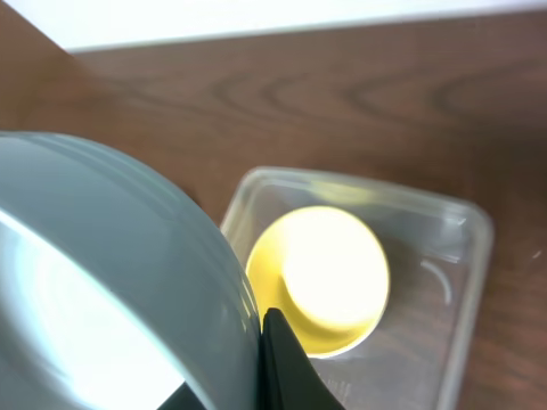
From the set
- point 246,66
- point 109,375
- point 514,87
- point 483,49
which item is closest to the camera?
point 109,375

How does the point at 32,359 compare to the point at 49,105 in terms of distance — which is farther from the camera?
the point at 49,105

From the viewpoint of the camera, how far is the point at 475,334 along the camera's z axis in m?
0.29

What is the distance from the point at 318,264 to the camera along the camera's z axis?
332 mm

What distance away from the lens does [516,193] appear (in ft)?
1.01

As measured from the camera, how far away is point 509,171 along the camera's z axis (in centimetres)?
31.8

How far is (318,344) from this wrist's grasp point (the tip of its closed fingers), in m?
0.21

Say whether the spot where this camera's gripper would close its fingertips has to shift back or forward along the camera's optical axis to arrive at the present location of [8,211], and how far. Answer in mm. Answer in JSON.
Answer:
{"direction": "back", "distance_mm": 44}

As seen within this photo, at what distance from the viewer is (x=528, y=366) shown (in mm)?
266

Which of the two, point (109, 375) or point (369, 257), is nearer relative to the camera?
point (109, 375)

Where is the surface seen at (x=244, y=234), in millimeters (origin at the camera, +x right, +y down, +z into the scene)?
(-25, 24, 309)

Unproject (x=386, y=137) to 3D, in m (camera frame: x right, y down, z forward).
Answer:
(0.113, -0.068, 0.378)

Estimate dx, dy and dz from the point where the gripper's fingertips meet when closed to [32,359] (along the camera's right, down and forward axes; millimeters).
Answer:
(-79, 20, 30)

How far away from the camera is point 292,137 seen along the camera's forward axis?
43.0 cm

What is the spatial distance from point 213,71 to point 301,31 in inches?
5.44

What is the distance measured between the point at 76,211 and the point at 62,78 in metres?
0.86

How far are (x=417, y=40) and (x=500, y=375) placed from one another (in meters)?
0.33

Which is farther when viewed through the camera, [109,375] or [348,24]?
[348,24]

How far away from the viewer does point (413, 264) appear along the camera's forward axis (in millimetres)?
322

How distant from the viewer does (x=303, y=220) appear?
12.40 inches

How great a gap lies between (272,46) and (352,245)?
0.32 metres

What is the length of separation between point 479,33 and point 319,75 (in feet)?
0.54

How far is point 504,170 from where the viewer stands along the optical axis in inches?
12.60

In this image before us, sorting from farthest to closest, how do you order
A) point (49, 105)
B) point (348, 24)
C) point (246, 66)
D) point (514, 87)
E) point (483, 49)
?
point (49, 105), point (246, 66), point (348, 24), point (483, 49), point (514, 87)

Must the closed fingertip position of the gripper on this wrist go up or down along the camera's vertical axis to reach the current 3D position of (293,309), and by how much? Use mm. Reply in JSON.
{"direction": "down", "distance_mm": 56}

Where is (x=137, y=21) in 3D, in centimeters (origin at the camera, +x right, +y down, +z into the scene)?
(-23.1, -31.2, 60.9)

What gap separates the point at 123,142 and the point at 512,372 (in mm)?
550
